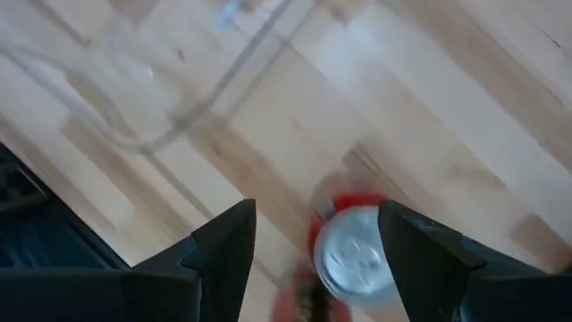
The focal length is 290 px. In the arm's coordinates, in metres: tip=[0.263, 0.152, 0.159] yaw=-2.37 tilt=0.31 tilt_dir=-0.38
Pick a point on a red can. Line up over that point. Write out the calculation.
Red can: pixel (355, 259)
Spot straight below the gripper: (325, 168)
Offset right in the picture ~ 0.018 m
Offset up in the picture ~ -0.037 m
Picture right, in the arm's axes = (cos(yaw), sin(yaw)) = (cos(-2.37), sin(-2.37)) = (-0.717, -0.697)
Picture up, in the arm's axes = (-sin(yaw), cos(yaw)) = (0.697, -0.717)
Move = offset right * picture right + offset up * picture up = 0.018 * (-0.717, -0.697) + (-0.037) * (0.697, -0.717) = (-0.039, 0.014) m
Target = tip + move = (0.263, 0.152) + (-0.039, 0.014) = (0.224, 0.166) m
Length of the move = sqrt((-0.039)**2 + 0.014**2) = 0.041 m
Lined up to begin with (within 0.02 m)? 0.041 >= 0.02, so no
